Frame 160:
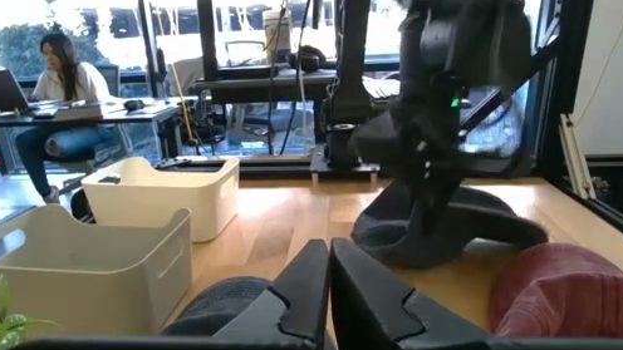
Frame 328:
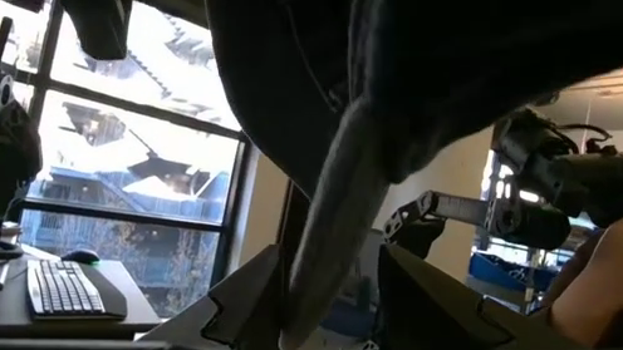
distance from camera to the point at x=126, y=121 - 304.8 cm
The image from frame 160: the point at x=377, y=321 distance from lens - 6.5 cm
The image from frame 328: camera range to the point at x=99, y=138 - 295.4 cm
